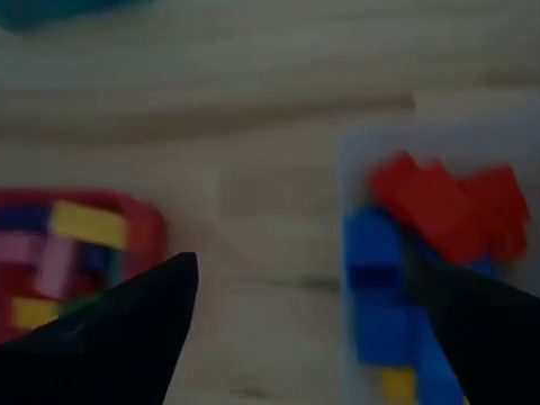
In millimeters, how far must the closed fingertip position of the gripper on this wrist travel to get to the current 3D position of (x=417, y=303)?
143

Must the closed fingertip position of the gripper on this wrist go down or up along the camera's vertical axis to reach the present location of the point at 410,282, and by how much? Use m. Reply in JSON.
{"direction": "down", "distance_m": 0.029}

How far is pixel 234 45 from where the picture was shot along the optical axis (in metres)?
0.30

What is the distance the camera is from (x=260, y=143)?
0.29m

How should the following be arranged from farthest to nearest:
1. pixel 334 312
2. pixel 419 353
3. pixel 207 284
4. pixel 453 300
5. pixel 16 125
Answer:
pixel 16 125 > pixel 207 284 > pixel 334 312 > pixel 419 353 > pixel 453 300

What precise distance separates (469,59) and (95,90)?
1.023 feet

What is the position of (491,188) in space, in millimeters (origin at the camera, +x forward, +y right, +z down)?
(222, 137, -9)

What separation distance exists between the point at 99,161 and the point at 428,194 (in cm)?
27.1

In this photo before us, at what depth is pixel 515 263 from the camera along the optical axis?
24.6 centimetres

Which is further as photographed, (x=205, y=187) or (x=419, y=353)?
(x=205, y=187)

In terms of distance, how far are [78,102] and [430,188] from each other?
12.10 inches

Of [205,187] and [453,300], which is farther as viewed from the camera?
[205,187]

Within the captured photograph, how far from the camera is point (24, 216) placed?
1.034 ft

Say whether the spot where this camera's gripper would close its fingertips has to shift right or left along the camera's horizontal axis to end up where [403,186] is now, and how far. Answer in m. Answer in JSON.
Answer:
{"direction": "right", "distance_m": 0.067}

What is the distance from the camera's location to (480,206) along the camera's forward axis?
0.22 m

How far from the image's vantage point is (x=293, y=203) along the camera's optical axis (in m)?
0.28

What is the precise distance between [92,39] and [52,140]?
99 millimetres

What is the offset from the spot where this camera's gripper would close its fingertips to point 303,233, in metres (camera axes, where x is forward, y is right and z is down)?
(0.173, 0.013, 0.005)

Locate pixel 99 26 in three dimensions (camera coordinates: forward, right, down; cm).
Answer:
(33.6, -15.6, -16.1)

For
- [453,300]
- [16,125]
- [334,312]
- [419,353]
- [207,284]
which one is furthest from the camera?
[16,125]

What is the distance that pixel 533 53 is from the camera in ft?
0.83

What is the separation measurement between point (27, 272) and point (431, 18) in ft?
1.29

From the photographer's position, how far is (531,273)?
24.4 centimetres

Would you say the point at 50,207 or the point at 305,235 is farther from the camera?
the point at 50,207

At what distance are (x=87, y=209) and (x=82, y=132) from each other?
0.309ft

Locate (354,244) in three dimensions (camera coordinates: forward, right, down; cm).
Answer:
(22.2, 5.2, 2.6)

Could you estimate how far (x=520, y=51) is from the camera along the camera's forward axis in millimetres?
255
